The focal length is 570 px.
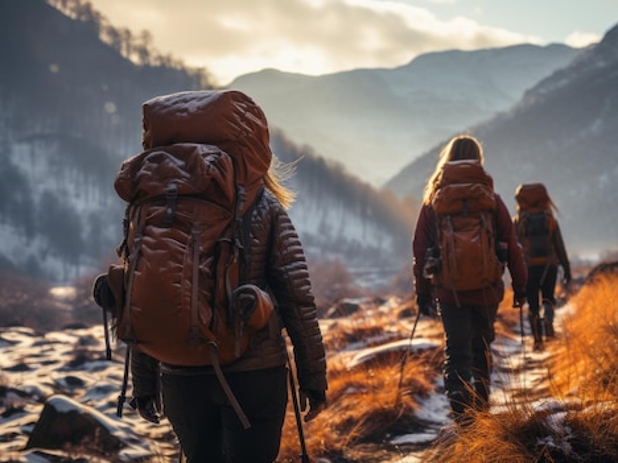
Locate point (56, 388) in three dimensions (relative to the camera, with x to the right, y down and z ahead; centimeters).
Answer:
(-476, 297, 1099)

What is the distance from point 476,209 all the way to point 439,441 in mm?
1528

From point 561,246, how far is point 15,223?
244 feet

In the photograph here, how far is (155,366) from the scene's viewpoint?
7.77ft

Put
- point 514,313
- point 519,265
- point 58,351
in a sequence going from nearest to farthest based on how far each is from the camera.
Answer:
point 519,265 → point 514,313 → point 58,351

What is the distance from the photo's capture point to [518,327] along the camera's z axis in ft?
31.6

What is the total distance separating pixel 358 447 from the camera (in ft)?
14.0

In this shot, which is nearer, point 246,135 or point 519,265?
point 246,135

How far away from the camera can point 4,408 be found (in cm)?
821

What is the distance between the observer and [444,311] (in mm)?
3931

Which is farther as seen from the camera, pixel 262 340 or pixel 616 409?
pixel 616 409

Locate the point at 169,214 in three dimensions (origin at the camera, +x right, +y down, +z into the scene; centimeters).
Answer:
(-47, -6, 194)

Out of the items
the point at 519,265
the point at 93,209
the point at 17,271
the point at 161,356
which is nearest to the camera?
the point at 161,356

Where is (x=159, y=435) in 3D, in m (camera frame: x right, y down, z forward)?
(-1.69, 2.31, 6.51)

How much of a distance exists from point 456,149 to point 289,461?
2.50 meters

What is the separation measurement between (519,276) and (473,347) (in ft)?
2.01

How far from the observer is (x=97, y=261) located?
69.5m

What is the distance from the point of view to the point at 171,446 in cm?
601

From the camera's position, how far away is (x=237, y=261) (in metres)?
2.03

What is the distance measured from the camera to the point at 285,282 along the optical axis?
7.21 feet

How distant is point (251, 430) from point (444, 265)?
2096mm

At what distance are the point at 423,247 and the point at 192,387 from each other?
7.71 feet

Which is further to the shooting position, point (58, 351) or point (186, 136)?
point (58, 351)
